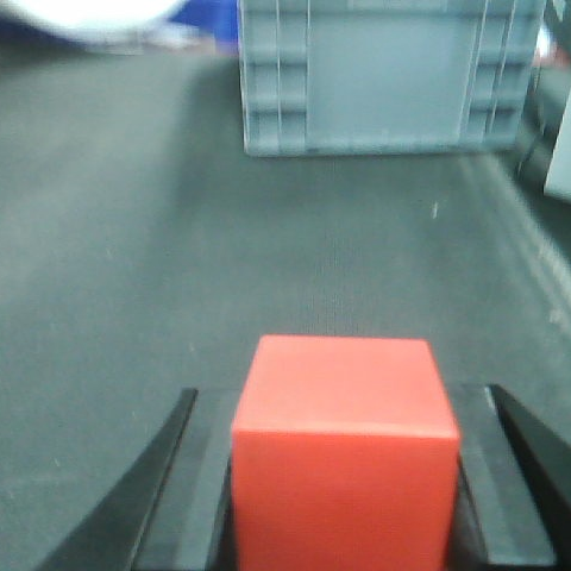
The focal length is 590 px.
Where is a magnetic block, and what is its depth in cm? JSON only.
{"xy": [345, 477], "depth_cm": 9.2}
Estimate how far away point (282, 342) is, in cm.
12.1
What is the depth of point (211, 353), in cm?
46.3
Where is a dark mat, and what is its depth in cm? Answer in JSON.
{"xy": [110, 299], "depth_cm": 52.0}
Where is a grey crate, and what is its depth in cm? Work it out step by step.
Position in the image: (388, 77)
Opposite edges: (240, 78), (529, 78)
Size in the image = 529 - 240 = 289 px
Physical size: about 37.7 cm
Depth = focal length * physical size / size in the image = 590 * 37.7 / 289 = 77.0 cm
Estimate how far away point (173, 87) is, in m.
1.03
